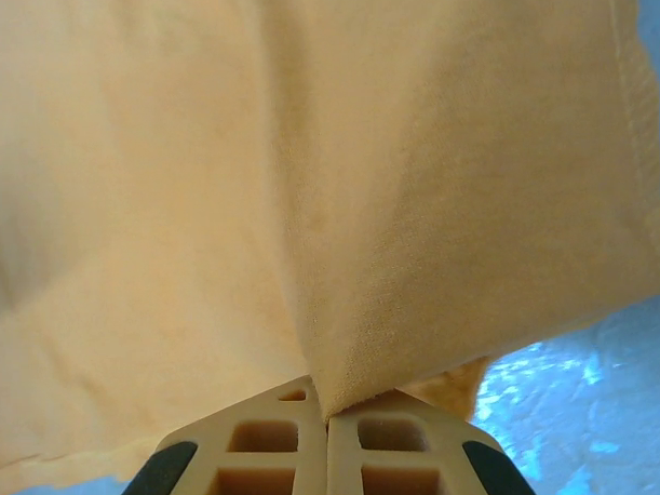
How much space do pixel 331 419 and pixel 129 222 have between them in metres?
0.179

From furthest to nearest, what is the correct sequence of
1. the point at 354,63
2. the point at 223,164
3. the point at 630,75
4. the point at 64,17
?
the point at 64,17 → the point at 223,164 → the point at 354,63 → the point at 630,75

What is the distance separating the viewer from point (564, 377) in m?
0.125

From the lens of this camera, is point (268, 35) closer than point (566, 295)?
No

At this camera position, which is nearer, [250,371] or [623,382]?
[623,382]

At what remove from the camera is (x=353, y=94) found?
0.141 meters

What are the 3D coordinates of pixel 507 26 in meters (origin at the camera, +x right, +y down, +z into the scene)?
(0.047, -0.059, 0.112)

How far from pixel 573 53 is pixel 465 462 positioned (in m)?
0.106

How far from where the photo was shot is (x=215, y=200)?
0.182 meters

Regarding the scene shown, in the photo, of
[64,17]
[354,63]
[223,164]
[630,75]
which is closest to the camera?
[630,75]

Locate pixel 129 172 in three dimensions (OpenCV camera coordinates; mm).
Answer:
(-99, -37, 207)

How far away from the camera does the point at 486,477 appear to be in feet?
0.189

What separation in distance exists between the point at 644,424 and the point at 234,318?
0.486 feet

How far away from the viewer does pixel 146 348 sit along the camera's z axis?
23.0 cm

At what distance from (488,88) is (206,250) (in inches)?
5.18

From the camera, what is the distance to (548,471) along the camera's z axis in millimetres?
133

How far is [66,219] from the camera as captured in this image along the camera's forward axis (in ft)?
0.808

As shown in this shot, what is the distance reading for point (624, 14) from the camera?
0.102 metres

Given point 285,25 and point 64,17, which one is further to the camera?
point 64,17

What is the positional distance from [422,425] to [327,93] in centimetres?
11.3

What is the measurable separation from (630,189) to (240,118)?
0.132 metres

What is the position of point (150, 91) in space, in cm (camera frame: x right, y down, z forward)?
(-8.0, -7.0, 18.8)

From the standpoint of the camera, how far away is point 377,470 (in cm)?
6.1
